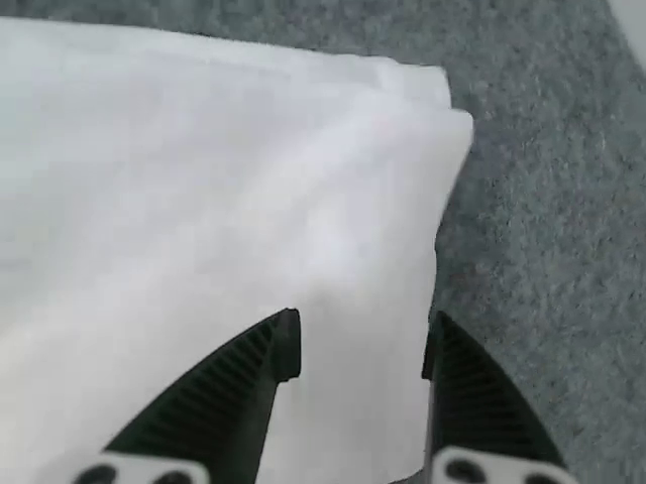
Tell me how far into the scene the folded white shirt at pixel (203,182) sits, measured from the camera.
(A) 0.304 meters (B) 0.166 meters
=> (B)
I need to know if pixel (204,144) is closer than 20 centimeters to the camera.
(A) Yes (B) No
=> (A)
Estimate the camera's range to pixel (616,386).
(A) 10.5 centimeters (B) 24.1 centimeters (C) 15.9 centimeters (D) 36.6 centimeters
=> (B)
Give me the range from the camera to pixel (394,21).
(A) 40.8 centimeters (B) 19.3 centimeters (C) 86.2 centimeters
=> (B)
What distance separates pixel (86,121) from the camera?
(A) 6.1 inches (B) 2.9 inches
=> (A)
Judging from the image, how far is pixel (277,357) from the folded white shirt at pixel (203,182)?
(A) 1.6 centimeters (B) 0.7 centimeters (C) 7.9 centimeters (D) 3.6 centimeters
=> (C)
